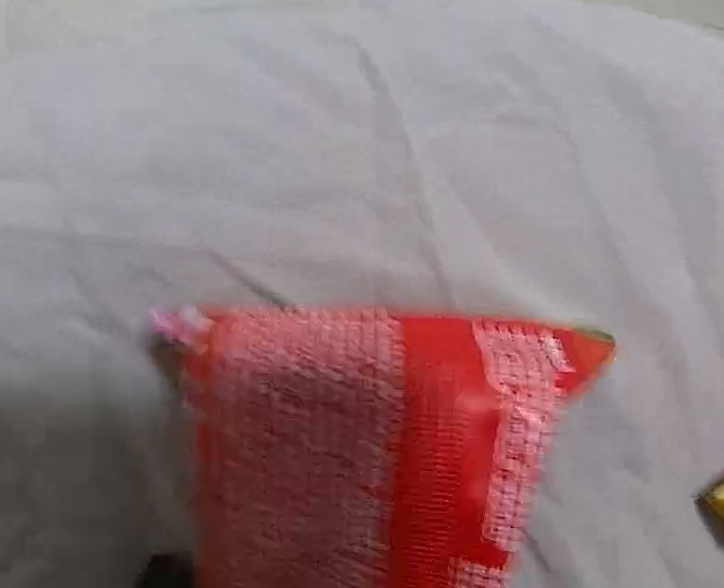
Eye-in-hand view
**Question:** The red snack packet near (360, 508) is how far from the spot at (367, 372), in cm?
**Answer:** 1.9 cm

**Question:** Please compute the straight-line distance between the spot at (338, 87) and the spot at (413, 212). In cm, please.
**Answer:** 2.9 cm

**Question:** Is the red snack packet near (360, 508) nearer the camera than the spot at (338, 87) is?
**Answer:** yes

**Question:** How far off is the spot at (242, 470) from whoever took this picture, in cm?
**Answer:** 7.4 cm

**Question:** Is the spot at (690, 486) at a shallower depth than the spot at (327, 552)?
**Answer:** no

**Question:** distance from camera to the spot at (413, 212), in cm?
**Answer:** 10.9 cm

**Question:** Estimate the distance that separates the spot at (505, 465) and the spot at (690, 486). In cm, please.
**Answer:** 7.5 cm

